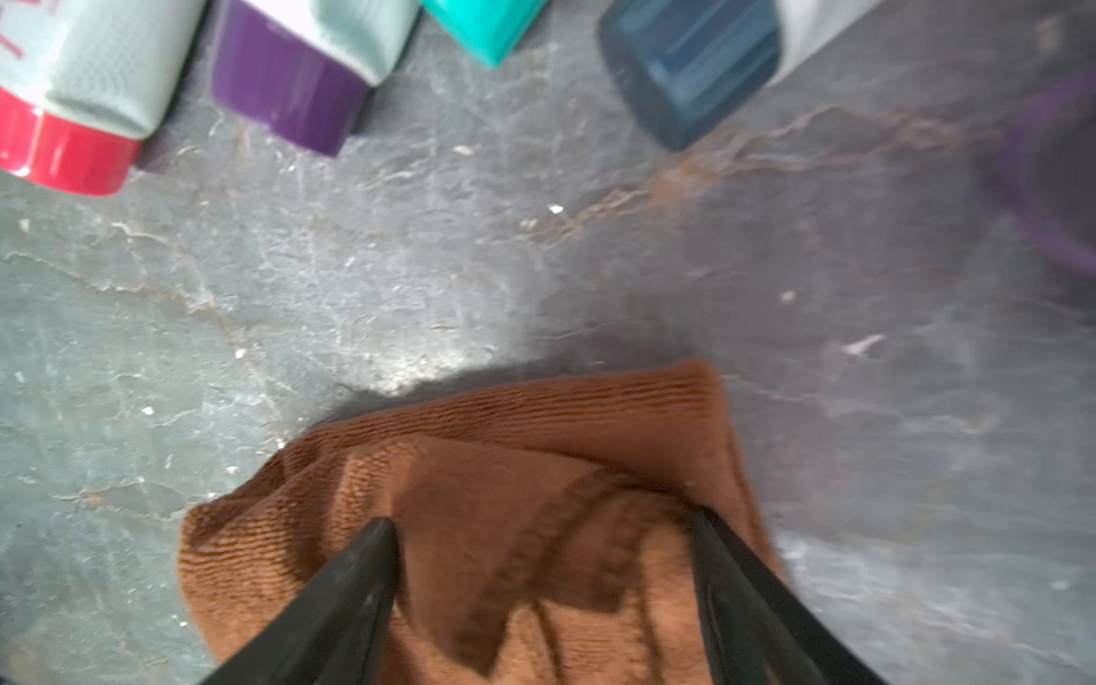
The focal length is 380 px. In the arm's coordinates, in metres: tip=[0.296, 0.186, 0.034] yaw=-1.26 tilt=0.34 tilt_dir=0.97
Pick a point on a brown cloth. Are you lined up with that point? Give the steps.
Brown cloth: pixel (534, 483)
Where the gripper would land: (559, 498)
Gap right in the image: about -0.001 m
Gap up in the image: about 0.020 m
Image right, in the arm's axes = (cos(yaw), sin(yaw)) = (cos(-1.26), sin(-1.26)) = (0.306, -0.952)
Image up, in the arm's axes = (-sin(yaw), cos(yaw)) = (0.952, 0.306)
Move = gap right * image right + gap up * image up = -0.001 * (0.306, -0.952) + 0.020 * (0.952, 0.306) = (0.019, 0.007) m
New position = tip + move = (0.296, 0.186) + (0.019, 0.007) = (0.315, 0.193) m
Distance to move = sqrt(0.019^2 + 0.007^2) = 0.02025 m
Lined up (within 0.02 m)? 0.02025 >= 0.02, so no
